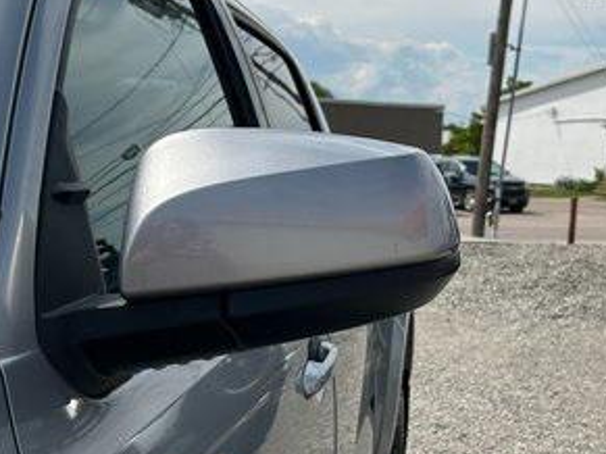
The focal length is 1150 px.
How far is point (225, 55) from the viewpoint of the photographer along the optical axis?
2.32 meters

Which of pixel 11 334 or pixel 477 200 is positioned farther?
pixel 477 200

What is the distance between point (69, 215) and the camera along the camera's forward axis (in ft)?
4.34

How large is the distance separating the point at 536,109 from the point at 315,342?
54259mm

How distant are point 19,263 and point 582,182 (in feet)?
168

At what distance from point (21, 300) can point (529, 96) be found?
184 ft

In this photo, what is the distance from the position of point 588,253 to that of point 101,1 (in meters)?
9.80

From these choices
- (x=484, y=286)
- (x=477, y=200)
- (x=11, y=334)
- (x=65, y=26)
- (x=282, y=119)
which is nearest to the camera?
(x=11, y=334)

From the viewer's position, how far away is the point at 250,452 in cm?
158

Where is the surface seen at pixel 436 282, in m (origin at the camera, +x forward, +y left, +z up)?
(1.25, -0.15, -0.06)

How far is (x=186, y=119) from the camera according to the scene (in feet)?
6.54

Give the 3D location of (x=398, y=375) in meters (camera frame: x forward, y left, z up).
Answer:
(3.37, -0.28, -0.44)

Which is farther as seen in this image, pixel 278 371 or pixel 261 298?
pixel 278 371

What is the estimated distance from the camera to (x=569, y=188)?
163ft

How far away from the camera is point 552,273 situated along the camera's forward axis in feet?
34.7

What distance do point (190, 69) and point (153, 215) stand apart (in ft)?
3.41

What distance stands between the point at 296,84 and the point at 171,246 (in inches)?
89.7

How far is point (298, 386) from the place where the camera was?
1902mm

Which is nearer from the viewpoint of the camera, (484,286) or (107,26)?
(107,26)

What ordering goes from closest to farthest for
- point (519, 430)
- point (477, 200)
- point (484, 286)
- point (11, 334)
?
point (11, 334), point (519, 430), point (484, 286), point (477, 200)

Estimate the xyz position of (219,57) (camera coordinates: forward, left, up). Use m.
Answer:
(2.31, 0.17, 0.34)

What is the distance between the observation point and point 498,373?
7.95 metres

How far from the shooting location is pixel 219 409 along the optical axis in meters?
1.50
